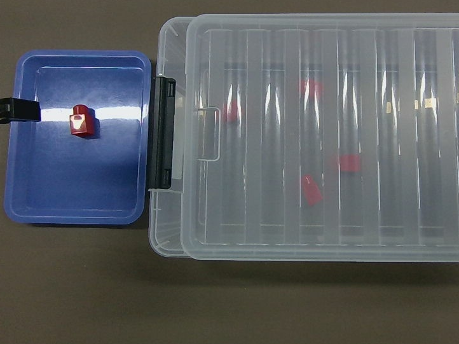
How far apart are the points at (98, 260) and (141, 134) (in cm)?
25.2
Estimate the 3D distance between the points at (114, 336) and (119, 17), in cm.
62.2
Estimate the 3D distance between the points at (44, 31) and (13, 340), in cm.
59.8
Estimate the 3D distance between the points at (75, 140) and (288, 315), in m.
0.529
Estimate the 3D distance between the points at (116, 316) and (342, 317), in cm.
42.4
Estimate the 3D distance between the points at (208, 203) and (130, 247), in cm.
26.7
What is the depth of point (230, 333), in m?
0.815
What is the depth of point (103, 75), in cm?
87.2
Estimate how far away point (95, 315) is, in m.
0.814
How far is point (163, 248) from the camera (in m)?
0.674
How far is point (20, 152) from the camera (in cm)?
83.5
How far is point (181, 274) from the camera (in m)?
0.832
